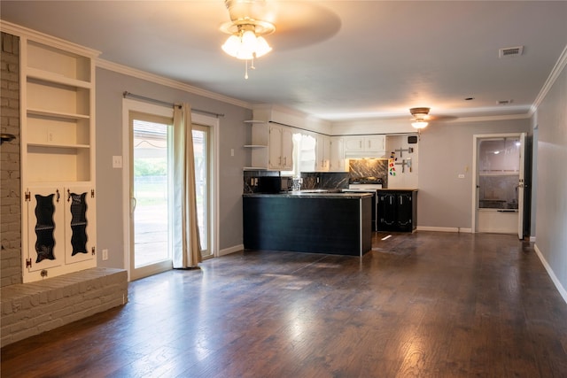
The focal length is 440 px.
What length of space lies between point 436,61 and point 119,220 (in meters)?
3.81

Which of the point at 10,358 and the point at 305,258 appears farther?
the point at 305,258

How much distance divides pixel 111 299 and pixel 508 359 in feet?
10.7

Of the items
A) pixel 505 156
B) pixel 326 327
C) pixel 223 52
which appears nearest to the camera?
pixel 326 327

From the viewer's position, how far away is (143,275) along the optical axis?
5.32 m

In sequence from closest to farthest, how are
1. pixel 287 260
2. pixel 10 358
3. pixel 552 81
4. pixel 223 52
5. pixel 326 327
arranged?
pixel 10 358 → pixel 326 327 → pixel 223 52 → pixel 552 81 → pixel 287 260

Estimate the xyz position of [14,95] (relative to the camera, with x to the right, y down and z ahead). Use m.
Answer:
(-2.20, -0.77, 3.61)

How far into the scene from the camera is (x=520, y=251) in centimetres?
698

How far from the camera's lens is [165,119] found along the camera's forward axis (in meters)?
5.61

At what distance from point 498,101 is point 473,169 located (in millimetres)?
2432

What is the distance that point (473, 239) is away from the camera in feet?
27.2

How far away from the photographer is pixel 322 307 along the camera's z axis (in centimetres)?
407

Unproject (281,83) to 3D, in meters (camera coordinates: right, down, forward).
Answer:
(-0.03, -1.37, 5.73)

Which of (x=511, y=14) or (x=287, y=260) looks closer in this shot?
(x=511, y=14)

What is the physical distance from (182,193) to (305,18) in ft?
10.0

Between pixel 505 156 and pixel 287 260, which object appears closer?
pixel 287 260

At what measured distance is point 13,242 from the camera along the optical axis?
11.8ft

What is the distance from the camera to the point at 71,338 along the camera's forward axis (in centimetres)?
330

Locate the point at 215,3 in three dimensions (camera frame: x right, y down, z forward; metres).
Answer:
(-0.47, -1.30, 3.09)

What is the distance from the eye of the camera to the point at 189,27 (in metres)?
3.60

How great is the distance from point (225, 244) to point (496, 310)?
4069 millimetres

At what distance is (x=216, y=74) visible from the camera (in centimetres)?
525

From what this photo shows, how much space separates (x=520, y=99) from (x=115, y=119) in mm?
5971
